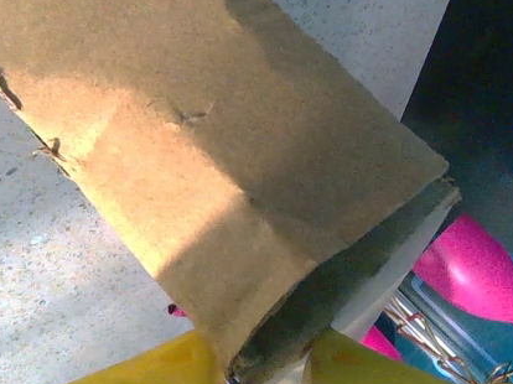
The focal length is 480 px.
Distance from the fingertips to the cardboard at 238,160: 4.2 centimeters.
